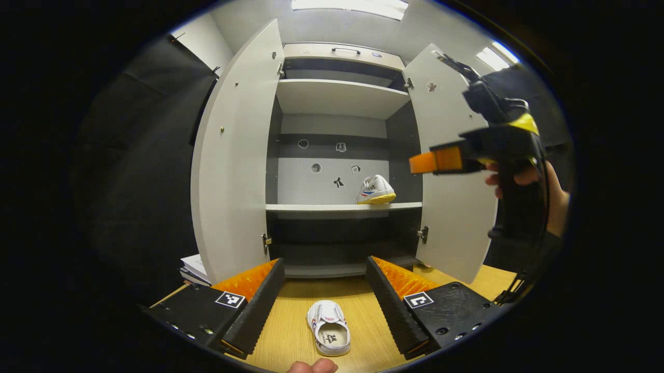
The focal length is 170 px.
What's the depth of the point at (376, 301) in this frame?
354 millimetres
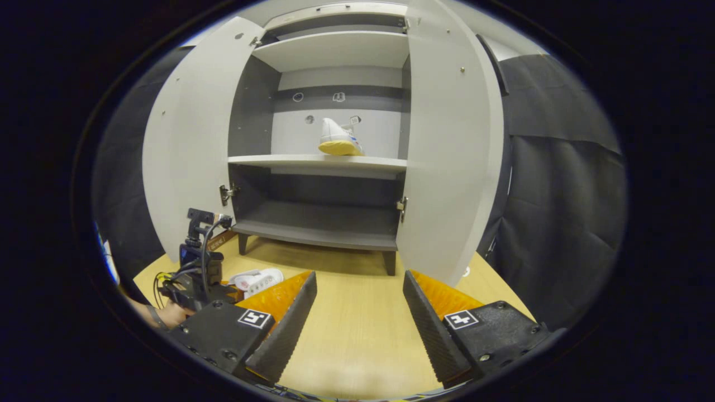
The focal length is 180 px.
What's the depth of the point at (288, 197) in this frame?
723 millimetres
